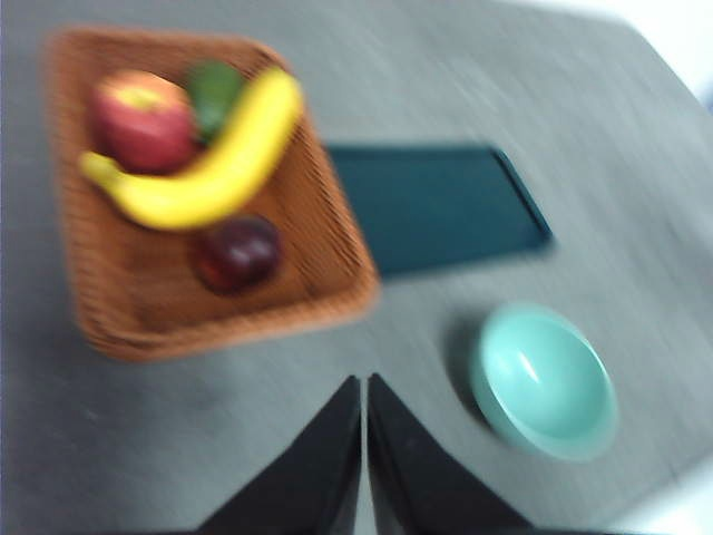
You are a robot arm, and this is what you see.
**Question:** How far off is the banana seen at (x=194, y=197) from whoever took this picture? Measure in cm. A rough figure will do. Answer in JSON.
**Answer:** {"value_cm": 37}

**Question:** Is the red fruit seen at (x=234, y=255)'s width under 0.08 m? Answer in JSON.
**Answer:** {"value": true}

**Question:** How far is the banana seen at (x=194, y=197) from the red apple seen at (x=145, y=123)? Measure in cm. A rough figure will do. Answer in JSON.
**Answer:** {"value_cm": 6}

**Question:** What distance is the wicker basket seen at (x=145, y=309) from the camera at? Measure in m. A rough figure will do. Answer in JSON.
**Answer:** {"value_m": 0.36}

